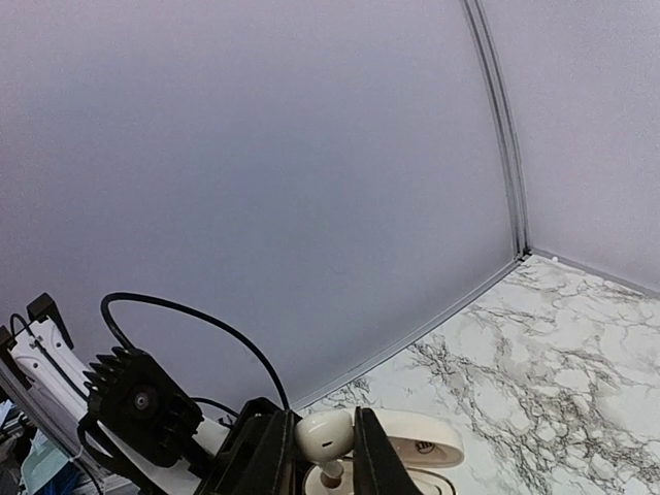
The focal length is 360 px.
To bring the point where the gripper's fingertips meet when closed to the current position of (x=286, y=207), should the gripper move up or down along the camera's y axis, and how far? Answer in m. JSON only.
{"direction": "up", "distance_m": 0.106}

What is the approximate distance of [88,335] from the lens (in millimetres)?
436

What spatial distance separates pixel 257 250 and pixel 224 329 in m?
0.132

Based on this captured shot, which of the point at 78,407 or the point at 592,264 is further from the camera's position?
the point at 592,264

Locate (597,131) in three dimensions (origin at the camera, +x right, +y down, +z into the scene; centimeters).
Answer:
(46.9, -19.3, 45.7)

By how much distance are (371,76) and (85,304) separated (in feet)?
1.827

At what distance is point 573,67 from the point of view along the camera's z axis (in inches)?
17.38

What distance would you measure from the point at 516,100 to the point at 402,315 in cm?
48.5

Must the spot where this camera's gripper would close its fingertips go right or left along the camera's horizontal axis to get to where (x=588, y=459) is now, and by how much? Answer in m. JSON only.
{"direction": "right", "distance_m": 0.313}

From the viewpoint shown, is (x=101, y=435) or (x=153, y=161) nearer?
(x=101, y=435)

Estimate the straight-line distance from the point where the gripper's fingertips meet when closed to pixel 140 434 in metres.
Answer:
0.085

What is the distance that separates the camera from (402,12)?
519mm

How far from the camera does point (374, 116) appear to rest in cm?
54.2

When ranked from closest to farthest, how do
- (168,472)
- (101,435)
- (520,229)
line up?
(168,472), (101,435), (520,229)

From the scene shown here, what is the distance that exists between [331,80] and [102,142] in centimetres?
34.0

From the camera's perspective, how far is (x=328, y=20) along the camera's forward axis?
473mm

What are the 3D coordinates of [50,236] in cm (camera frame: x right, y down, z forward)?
(-37.2, -1.1, 39.1)

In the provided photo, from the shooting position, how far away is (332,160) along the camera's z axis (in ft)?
1.741

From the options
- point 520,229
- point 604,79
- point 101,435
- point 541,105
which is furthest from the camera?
point 520,229

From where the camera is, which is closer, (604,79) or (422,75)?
(604,79)

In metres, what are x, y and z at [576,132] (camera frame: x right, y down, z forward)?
(0.455, -0.200, 0.499)

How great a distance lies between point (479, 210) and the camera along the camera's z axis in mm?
682

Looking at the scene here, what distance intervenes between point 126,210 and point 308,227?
26.8cm

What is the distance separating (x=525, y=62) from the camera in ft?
1.736

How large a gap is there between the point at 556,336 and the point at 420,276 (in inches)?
10.83

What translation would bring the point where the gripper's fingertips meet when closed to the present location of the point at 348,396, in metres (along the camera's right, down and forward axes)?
(0.042, 0.192, 0.445)

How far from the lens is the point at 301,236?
0.539 metres
